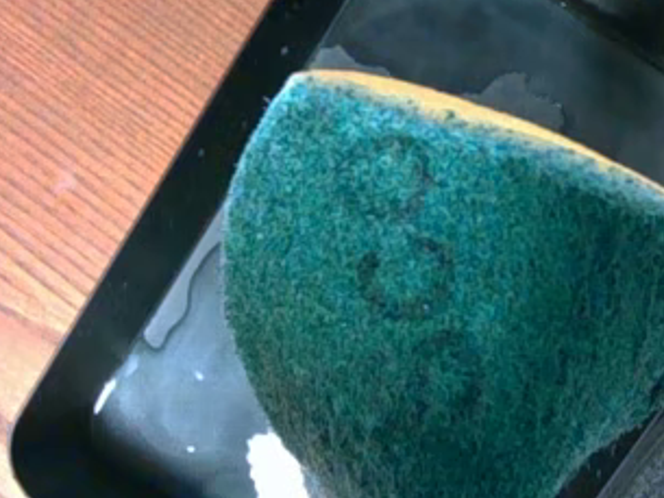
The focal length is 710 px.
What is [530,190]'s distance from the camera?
0.212 ft

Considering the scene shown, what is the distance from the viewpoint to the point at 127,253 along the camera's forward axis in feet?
0.860

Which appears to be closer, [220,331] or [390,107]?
[390,107]

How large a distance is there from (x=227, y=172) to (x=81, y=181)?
0.210ft

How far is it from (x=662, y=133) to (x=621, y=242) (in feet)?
0.734

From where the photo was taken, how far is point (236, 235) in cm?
7.3

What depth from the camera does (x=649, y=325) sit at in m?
0.066

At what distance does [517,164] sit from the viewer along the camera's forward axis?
65mm

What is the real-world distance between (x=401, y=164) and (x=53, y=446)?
0.847 feet

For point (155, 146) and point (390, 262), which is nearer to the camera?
point (390, 262)

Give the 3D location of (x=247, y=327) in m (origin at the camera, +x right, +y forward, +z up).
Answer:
(-0.008, 0.074, -0.008)

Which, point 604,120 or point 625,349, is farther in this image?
point 604,120

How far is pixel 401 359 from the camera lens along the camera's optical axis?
2.62 inches

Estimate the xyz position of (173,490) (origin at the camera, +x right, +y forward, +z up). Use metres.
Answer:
(-0.065, 0.297, -0.100)

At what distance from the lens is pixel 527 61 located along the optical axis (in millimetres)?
270

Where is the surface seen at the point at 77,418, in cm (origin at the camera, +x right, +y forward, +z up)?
(-10.1, 29.5, -6.9)

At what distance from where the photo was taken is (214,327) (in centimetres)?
29.4

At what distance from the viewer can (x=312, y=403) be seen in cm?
7.1

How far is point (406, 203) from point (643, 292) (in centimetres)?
2.5

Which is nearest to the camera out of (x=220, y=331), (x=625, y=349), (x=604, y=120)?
(x=625, y=349)

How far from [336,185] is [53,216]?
26.5 cm

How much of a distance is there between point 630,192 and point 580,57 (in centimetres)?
22.3

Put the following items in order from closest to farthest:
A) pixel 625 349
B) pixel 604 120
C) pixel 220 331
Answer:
pixel 625 349 → pixel 604 120 → pixel 220 331
